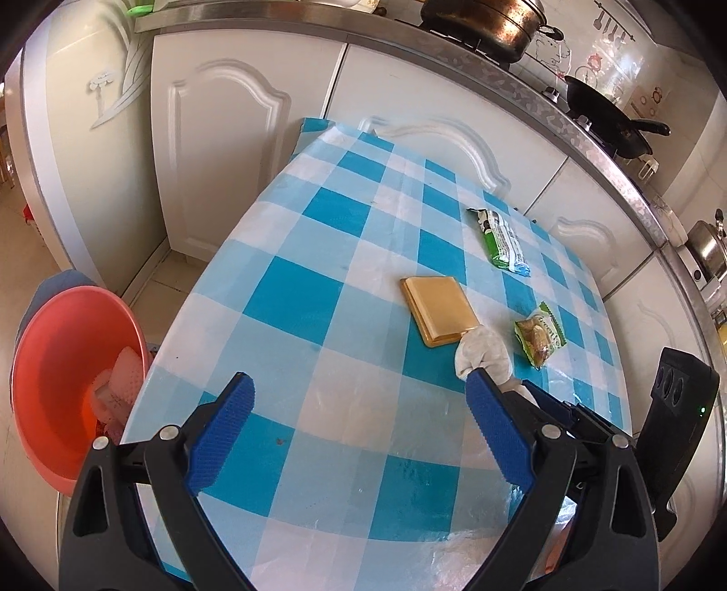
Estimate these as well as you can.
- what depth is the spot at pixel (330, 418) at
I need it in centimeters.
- 15.0 cm
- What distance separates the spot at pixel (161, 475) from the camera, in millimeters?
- 49 mm
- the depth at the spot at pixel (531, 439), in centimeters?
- 6.2 cm
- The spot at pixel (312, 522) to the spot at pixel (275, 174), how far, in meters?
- 0.541 m
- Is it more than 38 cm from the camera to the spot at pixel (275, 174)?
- Yes
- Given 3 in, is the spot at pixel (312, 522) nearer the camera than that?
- No
